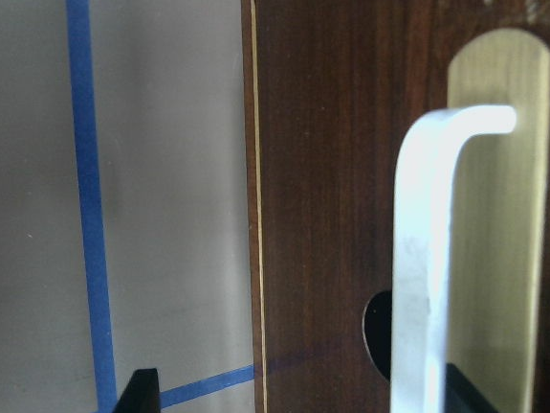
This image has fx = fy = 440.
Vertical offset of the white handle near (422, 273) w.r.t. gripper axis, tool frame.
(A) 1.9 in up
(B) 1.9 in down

(A)

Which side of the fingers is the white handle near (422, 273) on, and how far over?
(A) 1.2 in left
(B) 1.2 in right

(B)

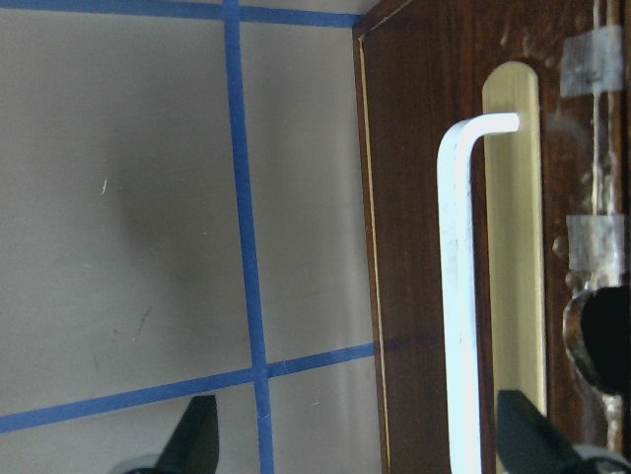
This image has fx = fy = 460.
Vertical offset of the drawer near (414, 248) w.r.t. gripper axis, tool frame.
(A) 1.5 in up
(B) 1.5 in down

(A)

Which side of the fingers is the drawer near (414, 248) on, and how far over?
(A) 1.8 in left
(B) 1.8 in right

(B)

